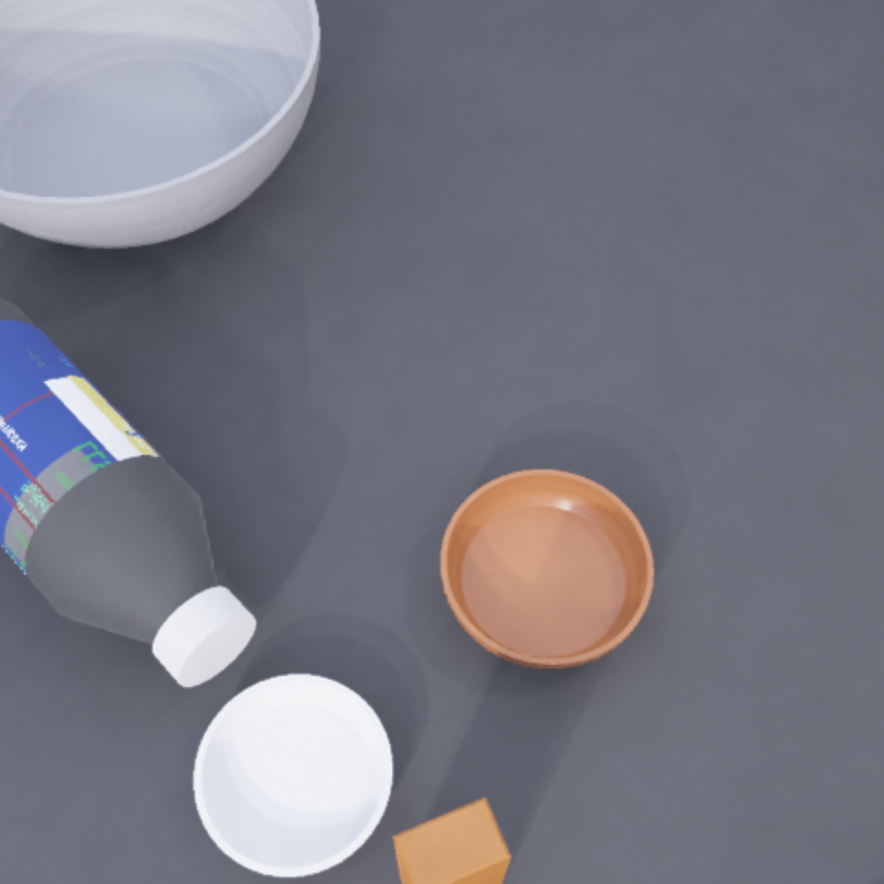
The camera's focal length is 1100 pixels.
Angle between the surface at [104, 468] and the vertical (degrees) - 73 deg
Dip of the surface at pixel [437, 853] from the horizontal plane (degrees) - 0 deg
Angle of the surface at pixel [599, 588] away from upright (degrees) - 90 deg
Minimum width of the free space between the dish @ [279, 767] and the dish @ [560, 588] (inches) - 1.6 inches
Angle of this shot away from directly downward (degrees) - 30 deg
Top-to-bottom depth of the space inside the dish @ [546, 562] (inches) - 0.5 inches
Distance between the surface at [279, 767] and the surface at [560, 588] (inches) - 4.4 inches
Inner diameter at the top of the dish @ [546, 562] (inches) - 2.6 inches
